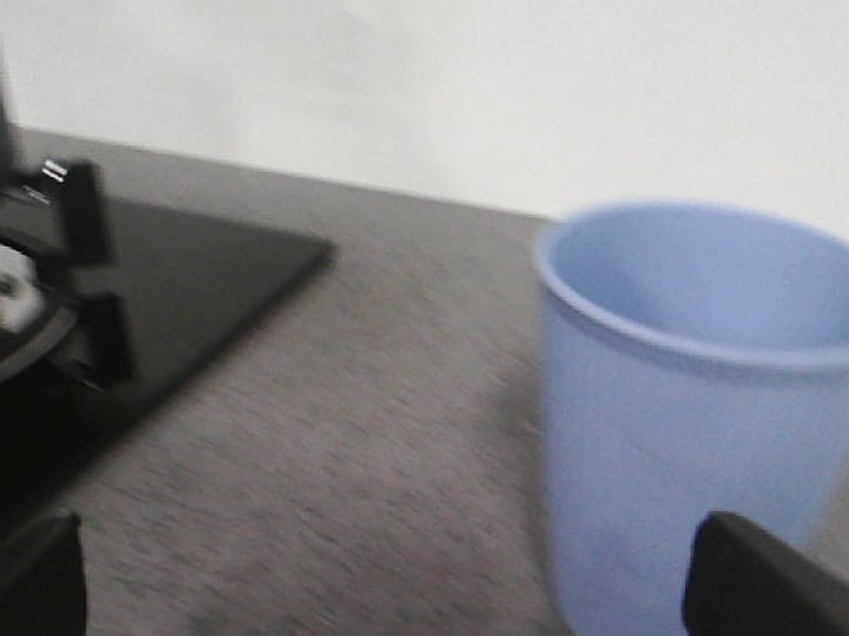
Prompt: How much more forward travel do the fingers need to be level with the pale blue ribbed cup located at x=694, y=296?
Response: 109 mm or so.

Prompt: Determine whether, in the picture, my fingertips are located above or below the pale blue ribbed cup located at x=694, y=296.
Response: The fingertips appear below the pale blue ribbed cup located at x=694, y=296 in the picture.

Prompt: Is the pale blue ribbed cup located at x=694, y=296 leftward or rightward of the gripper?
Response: I'm going with right.

